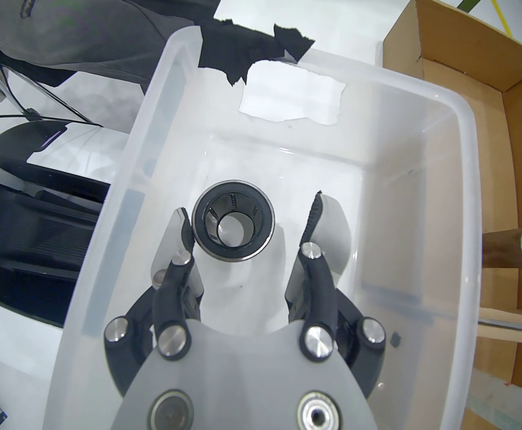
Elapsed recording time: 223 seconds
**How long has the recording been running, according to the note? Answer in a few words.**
223 seconds

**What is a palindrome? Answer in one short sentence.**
A palindrome is a word or phrase that reads the same forwards and backwards.

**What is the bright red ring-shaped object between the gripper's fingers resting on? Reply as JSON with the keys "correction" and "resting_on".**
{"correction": "The ring-shaped object is black with a silver rim, not bright red", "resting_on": "the bottom of the plastic bin"}

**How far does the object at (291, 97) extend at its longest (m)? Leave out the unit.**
0.071

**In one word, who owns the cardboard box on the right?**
Unknown

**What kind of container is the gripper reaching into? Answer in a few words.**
A translucent plastic bin

